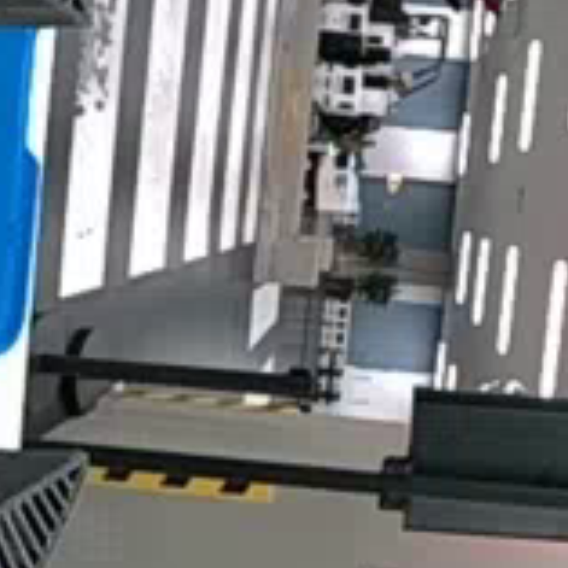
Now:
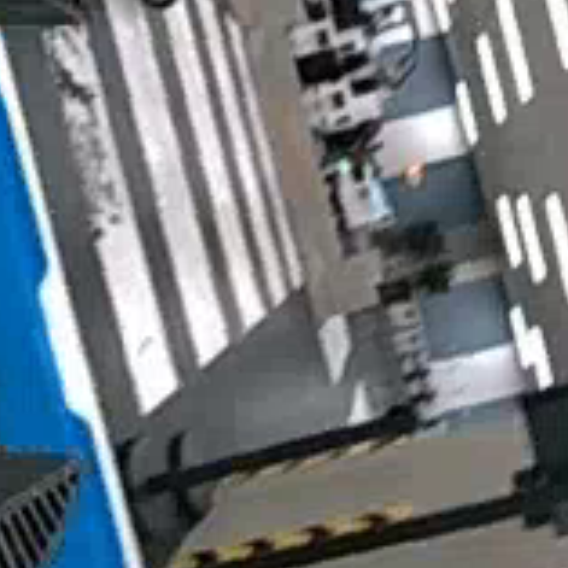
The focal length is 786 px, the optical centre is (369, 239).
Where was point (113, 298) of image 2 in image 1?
[71, 176]
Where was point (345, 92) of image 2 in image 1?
[357, 80]
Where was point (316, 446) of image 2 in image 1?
[213, 382]
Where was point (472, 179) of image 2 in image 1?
[447, 208]
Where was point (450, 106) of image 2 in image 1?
[452, 133]
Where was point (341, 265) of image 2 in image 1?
[295, 239]
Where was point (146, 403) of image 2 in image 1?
[67, 286]
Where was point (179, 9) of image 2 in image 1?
out of view
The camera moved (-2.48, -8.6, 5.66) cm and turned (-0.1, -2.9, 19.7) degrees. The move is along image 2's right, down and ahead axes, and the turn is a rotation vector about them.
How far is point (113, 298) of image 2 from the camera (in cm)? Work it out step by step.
Match in image 1: (71, 176)
Lens distortion: small
With the camera's turn undone = (71, 176) rotated by (0.1, 2.9, -19.7) degrees = (111, 271)
Parallax in y = 271 - 298 = -27 px
Pixels from centre = 271 - 239 = 32 px
Depth = (focal length * move down - pixels from centre * move ahead) / parallax = (786 * (-8.6) - 32 * 5.66) / (-27) = (-6759.6 - 181.12) / (-27) = -6940.72 / (-27) = 257.1 cm
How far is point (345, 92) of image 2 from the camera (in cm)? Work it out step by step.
Match in image 1: (357, 80)
Lens distortion: small
With the camera's turn undone = (357, 80) rotated by (0.1, 2.9, -19.7) degrees = (343, 85)
Parallax in y = 85 - 92 = -7 px, too small to triangulate
Depth: about 949.5 cm
